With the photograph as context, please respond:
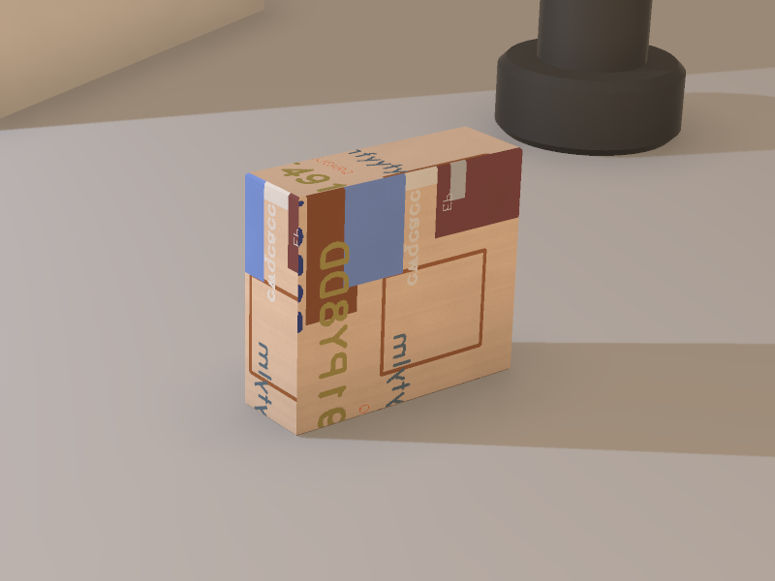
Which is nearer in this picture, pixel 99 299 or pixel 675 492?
pixel 675 492

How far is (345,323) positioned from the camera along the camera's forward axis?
0.596 meters

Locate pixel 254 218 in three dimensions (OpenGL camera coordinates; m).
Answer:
(-0.041, 0.022, -0.590)

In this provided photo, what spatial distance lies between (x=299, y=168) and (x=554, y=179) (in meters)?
0.263

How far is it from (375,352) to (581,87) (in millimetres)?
286

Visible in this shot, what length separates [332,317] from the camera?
59.1 centimetres

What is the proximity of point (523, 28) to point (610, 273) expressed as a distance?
1.223ft

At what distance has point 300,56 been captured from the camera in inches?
39.82

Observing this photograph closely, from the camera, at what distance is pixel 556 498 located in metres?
0.566

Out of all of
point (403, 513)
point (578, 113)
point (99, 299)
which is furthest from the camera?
point (578, 113)

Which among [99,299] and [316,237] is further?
[99,299]

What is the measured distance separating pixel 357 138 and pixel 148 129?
3.84 inches

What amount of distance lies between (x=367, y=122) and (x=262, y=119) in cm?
5.0

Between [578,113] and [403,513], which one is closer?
[403,513]

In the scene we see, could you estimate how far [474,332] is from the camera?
63.3 cm

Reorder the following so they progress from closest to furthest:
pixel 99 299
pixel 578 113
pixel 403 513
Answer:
pixel 403 513 < pixel 99 299 < pixel 578 113

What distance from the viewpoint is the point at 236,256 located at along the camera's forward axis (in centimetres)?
74.1

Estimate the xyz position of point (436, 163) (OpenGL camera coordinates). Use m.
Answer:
(0.015, 0.040, -0.602)

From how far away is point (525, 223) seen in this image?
78.4 cm

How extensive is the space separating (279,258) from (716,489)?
5.88 inches

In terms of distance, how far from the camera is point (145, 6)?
990mm

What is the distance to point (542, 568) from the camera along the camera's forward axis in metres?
0.528

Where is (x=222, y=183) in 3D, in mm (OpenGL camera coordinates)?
(-71, 46, -819)
